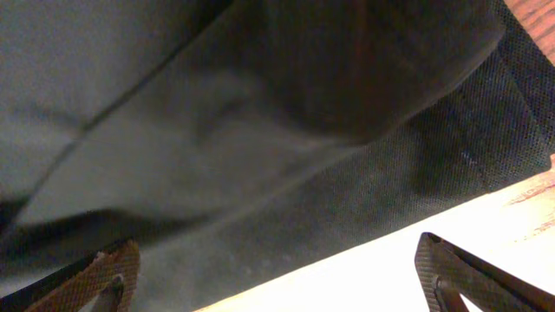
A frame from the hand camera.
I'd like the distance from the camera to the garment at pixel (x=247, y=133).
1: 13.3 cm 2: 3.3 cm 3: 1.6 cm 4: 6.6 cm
1: 13.3 cm
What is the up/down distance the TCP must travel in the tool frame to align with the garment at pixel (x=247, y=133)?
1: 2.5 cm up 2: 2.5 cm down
1: 2.5 cm up
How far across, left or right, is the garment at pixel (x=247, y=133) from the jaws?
1.3 cm to the left.
